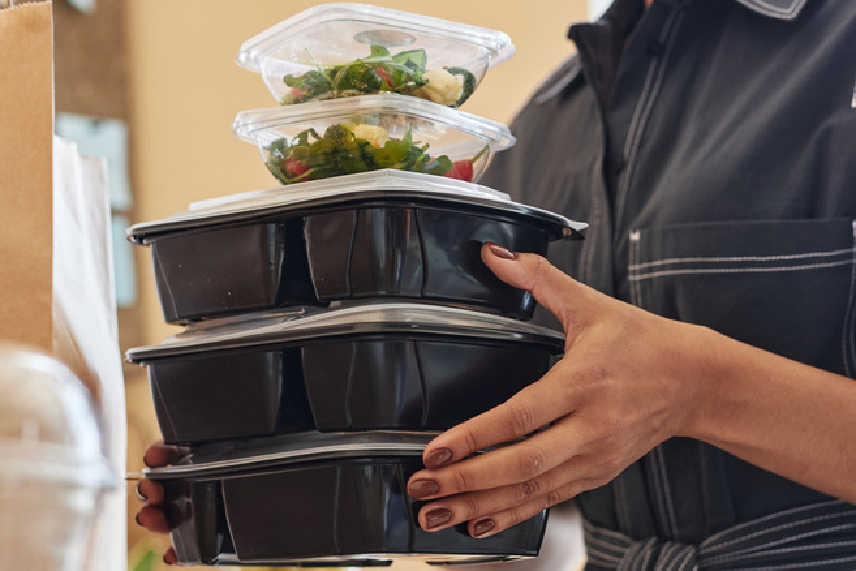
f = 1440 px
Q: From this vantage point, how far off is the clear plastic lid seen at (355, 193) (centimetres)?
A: 77.6 centimetres
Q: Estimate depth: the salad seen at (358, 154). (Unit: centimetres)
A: 80.6 centimetres
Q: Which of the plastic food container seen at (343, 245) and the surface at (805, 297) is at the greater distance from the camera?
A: The surface at (805, 297)
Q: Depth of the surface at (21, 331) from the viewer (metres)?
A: 0.784 metres
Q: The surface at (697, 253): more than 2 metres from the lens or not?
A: No
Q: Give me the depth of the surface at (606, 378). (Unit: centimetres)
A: 78.2 centimetres
